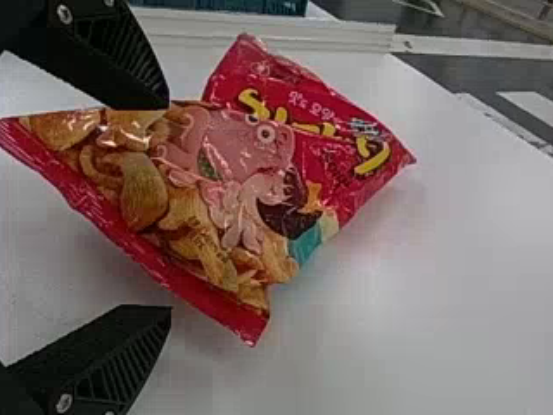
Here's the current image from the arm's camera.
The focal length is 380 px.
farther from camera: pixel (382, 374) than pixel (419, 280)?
No.
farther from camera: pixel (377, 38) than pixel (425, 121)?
Yes.
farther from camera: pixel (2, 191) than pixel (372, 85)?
No.
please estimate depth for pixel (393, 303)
22.7 cm.
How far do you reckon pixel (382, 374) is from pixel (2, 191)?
26.2 cm.
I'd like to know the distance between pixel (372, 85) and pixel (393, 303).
36.7 cm.
